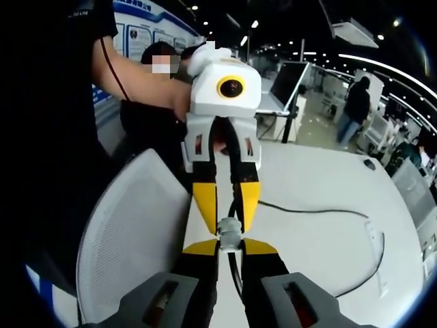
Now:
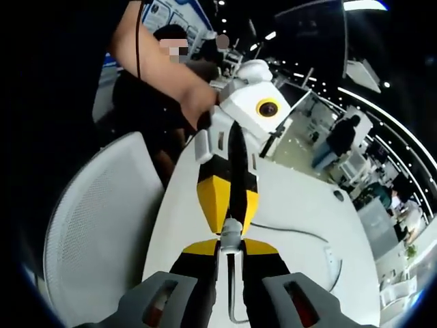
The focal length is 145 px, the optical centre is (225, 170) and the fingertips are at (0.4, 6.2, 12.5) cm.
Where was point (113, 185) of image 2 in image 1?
[136, 204]
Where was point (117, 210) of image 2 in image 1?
[146, 227]
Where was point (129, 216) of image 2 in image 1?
[159, 230]
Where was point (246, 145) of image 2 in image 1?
[236, 132]
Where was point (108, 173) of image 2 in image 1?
[129, 195]
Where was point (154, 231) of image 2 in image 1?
[185, 240]
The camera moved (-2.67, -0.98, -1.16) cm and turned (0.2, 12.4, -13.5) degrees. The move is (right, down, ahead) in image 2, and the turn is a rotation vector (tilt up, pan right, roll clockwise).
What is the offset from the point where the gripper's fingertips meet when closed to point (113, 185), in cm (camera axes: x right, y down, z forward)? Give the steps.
In image 1: (136, 204)
Lens distortion: too large to triangulate
Depth by eye ~ 22.7 cm
Right of the camera ~ -22.7 cm
Down from the camera ~ 3.1 cm
From the fingertips = (right, down, depth) - fingertips = (-22.7, 3.1, 22.7) - (0.4, 6.2, 12.5) = (-23.1, -3.1, 10.2) cm
Would closing now pinch that exact spot? no
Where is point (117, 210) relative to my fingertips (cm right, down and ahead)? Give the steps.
In image 1: (146, 227)
Lens distortion: too large to triangulate
Depth by eye ~ 23.4 cm
Right of the camera ~ -22.6 cm
Down from the camera ~ 8.6 cm
From the fingertips = (right, down, depth) - fingertips = (-22.6, 8.6, 23.4) - (0.4, 6.2, 12.5) = (-23.0, 2.4, 10.9) cm
Would closing now pinch that exact spot? no
